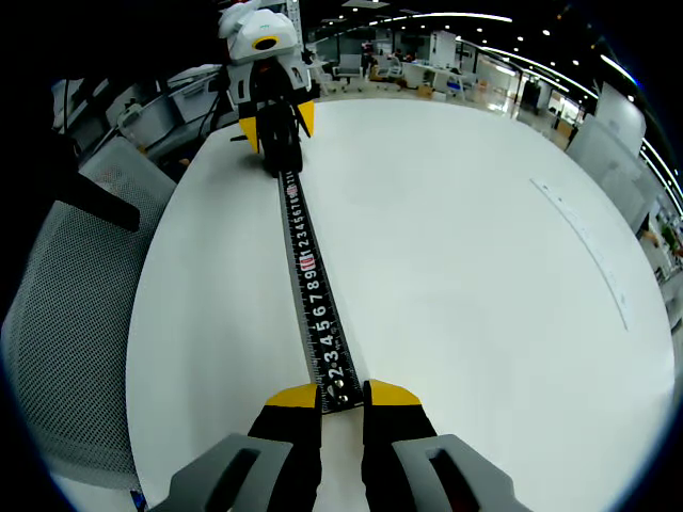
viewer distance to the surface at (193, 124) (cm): 80.2
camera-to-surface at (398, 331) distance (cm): 14.5
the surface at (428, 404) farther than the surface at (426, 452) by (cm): 7.0
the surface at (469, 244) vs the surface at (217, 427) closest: surface at (217, 427)
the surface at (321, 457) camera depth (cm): 10.1
